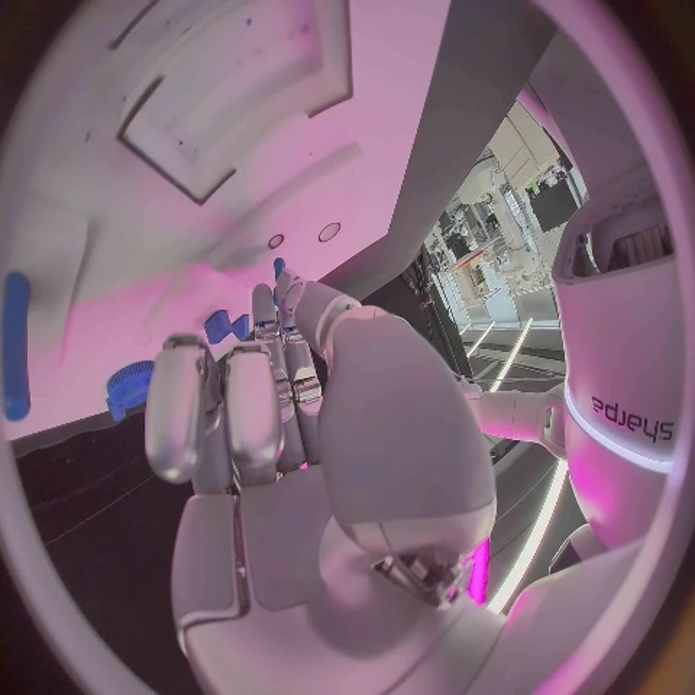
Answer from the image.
**Question:** How much distance separates the camera from the spot at pixel (x=394, y=209)? In millimeters, please. No need to be exact. Spell it out.
**Answer:** two hundred nine millimetres

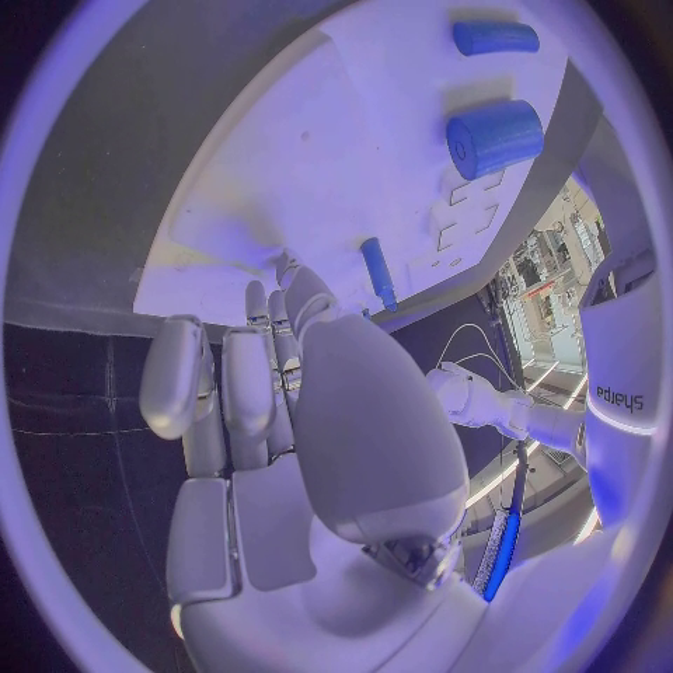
**Question:** How much distance separates the camera from the spot at pixel (x=293, y=232)? In millimeters, please. No need to be exact. Spell it out.
**Answer:** one hundred thirty-eight millimetres

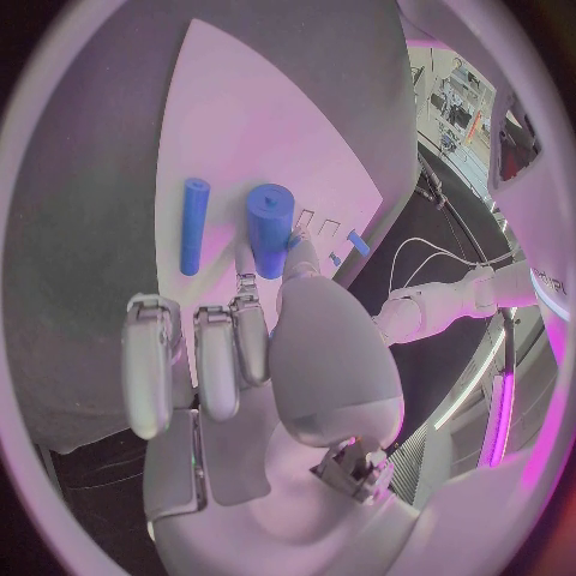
**Question:** How much distance separates the camera from the spot at pixel (x=396, y=184)? In millimeters, please. No need to be exact. Spell it out.
**Answer:** three hundred thirteen millimetres

